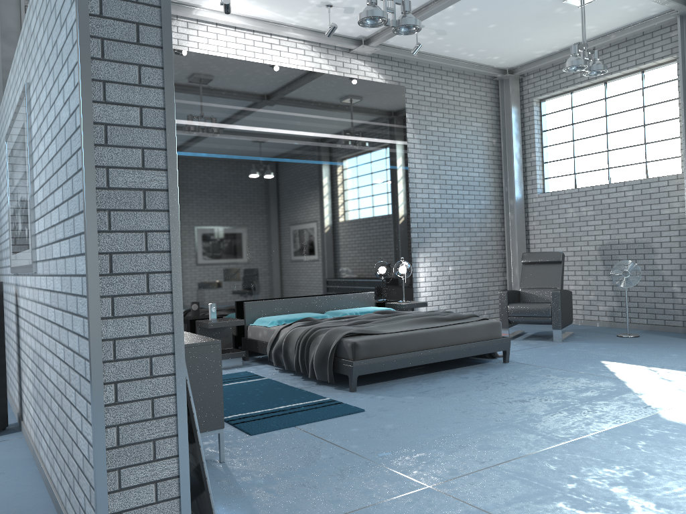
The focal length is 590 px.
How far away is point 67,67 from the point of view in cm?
215

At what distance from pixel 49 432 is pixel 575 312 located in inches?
301

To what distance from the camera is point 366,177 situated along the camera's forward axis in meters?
7.93

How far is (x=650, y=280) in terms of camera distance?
7.83 metres

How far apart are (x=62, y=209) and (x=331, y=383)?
3370 millimetres

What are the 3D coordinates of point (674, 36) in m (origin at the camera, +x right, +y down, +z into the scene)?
(4.17, -2.77, 7.47)

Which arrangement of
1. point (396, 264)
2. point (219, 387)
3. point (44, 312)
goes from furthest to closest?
point (396, 264)
point (219, 387)
point (44, 312)

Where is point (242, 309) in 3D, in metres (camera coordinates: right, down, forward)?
(-1.17, 0.61, 6.90)

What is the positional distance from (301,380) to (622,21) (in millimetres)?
6116

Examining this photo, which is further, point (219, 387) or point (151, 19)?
point (219, 387)

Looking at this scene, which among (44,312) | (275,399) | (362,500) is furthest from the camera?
(275,399)

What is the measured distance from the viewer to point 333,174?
25.1ft

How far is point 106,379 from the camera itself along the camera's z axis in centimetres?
196

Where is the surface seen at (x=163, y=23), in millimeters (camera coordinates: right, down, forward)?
(-631, -825, 2092)

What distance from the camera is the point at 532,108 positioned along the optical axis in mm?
9315

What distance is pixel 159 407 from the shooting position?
2.06 meters

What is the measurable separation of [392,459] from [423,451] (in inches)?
8.4

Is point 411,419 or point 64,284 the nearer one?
point 64,284

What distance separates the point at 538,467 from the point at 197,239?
4627mm

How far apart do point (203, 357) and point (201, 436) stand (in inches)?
16.8

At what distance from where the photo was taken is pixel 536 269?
7.97m

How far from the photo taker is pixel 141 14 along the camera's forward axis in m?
2.06
